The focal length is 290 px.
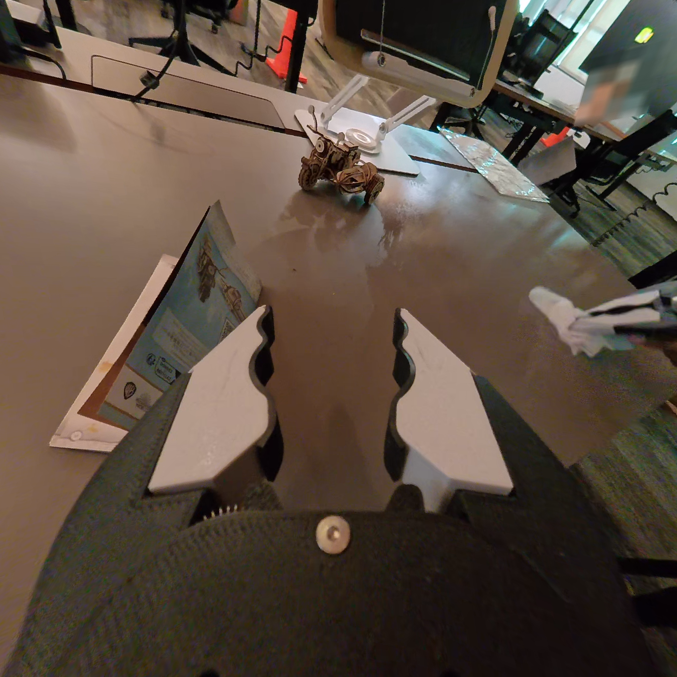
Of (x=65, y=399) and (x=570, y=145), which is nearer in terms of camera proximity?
(x=65, y=399)

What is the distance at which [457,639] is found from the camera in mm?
39

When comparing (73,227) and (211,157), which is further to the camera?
(211,157)

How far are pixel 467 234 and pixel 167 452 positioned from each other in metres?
0.547

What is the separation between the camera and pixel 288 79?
171.3cm

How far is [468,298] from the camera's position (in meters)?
0.392

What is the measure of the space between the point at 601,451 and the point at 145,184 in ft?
6.303

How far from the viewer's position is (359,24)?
33.7cm

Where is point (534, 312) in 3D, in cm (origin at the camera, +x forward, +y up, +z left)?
(42.9, 3.8, -29.3)

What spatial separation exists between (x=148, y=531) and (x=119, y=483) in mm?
14

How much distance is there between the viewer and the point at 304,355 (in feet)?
0.836

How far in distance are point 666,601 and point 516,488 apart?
134.0 centimetres

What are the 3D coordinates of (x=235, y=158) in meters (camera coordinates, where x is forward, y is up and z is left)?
(0.385, 0.240, 0.137)

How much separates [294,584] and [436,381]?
0.063 m

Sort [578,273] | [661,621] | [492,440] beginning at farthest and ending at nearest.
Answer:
[661,621]
[578,273]
[492,440]

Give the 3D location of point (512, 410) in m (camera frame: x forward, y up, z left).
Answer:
(0.079, -0.020, -0.048)

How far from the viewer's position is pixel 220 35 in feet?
8.580

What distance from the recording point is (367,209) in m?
0.429

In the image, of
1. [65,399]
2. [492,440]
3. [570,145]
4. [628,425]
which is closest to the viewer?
[492,440]

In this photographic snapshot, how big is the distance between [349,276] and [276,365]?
0.148 m

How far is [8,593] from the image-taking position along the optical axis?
0.131 m

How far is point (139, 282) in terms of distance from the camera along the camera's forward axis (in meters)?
0.239

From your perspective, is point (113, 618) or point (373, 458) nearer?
point (113, 618)
